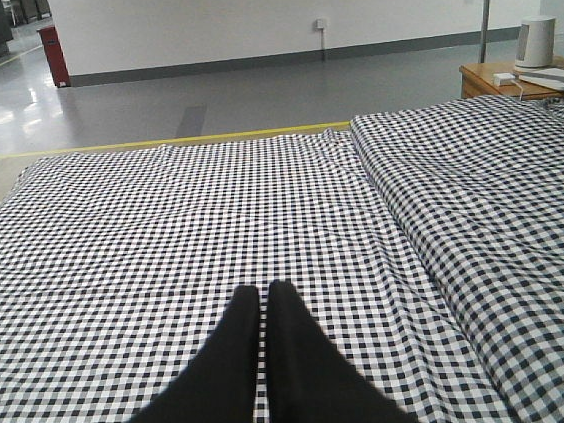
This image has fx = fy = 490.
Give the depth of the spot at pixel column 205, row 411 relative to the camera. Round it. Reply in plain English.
7 centimetres, roughly.

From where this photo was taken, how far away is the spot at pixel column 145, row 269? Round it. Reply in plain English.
95 centimetres, roughly.

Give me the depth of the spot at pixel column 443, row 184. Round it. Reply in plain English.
It's about 100 centimetres away.

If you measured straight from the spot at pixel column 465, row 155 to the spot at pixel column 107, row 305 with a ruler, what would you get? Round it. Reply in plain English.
The distance is about 81 centimetres.

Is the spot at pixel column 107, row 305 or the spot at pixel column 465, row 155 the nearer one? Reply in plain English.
That would be the spot at pixel column 107, row 305.

